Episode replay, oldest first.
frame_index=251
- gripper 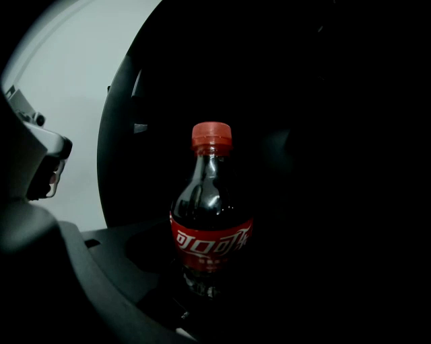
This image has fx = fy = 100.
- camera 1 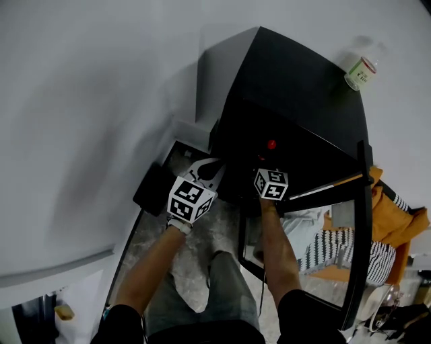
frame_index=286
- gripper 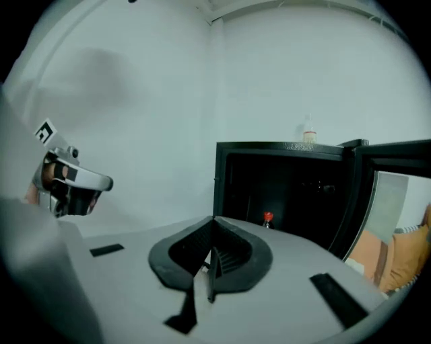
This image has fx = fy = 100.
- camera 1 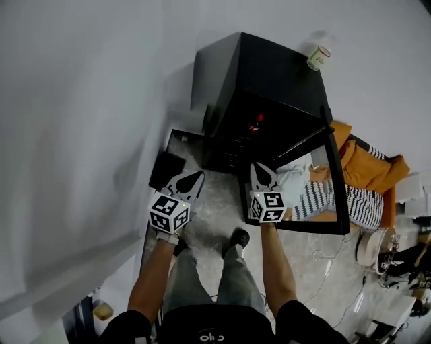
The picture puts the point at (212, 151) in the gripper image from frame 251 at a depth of 3.6 inches.
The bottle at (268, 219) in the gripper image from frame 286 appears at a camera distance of 11.6 inches.
